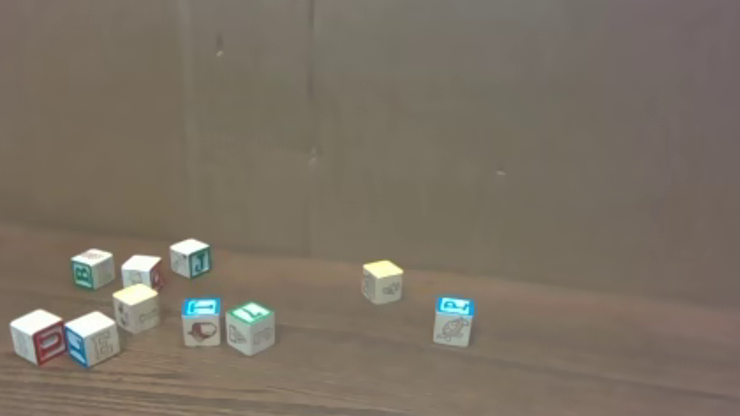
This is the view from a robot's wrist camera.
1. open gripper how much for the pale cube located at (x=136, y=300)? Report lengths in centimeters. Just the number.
3.6
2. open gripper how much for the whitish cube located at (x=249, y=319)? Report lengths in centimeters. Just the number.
3.9
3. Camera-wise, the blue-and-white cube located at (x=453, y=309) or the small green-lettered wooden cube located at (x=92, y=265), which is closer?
blue-and-white cube
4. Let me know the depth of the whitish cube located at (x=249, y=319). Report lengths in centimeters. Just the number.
45.8
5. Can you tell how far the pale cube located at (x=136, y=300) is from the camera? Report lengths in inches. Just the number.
19.4
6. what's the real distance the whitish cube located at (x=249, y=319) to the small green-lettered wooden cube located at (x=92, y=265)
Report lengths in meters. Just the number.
0.199
